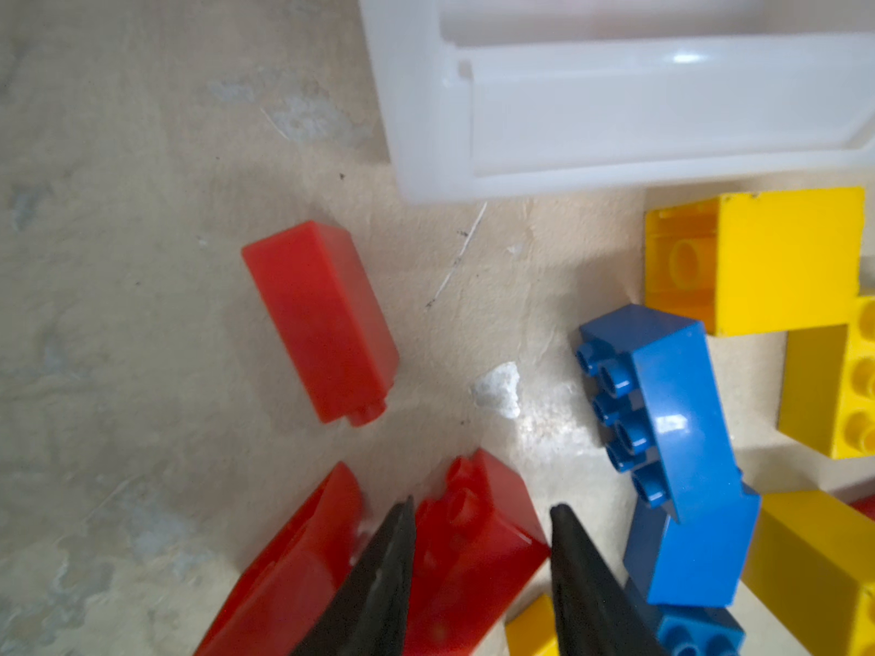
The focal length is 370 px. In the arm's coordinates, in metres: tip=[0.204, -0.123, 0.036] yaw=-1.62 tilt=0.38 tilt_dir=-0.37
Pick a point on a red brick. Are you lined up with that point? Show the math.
Red brick: at (476, 545)
Where the gripper would land: (482, 530)
Gap right in the image ≈ -0.003 m
Gap up in the image ≈ 0.002 m
Image right, in the arm's axes = (cos(yaw), sin(yaw)) = (cos(-1.62), sin(-1.62)) = (-0.049, -0.999)
Image up, in the arm's axes = (-sin(yaw), cos(yaw)) = (0.999, -0.049)
Move = gap right · image right + gap up · image up = -0.003 · (-0.049, -0.999) + 0.002 · (0.999, -0.049) = (0.002, 0.003) m
New position = tip + move = (0.204, -0.123) + (0.002, 0.003) = (0.206, -0.120) m
Length of the move = √(0.002² + 0.003²) = 0.004 m
Lined up (within 0.02 m)? 0.004 < 0.02, so yes
